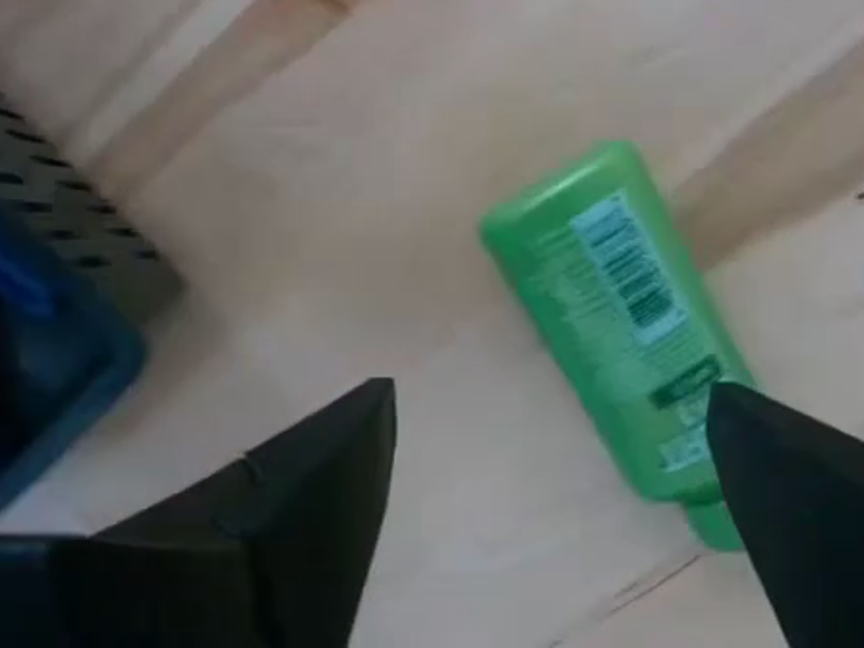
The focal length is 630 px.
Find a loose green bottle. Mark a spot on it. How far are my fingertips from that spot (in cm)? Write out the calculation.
Where the fingertips would meet: at (549, 415), depth ≈ 11.0 cm
Loose green bottle: at (627, 335), depth ≈ 12.8 cm
Ahead = object depth - fingertip depth = 12.8 - 11.0 = 1.8 cm
Right of the fingertips ≈ 1.8 cm
Down from the fingertips ≈ -1.3 cm
Total distance = √(ahead² + right² + down²) = √(1.8² + 1.8² + (-1.3)²) = 2.9 cm
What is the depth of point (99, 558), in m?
0.037
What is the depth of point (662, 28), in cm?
13.8
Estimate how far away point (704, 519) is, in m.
0.147
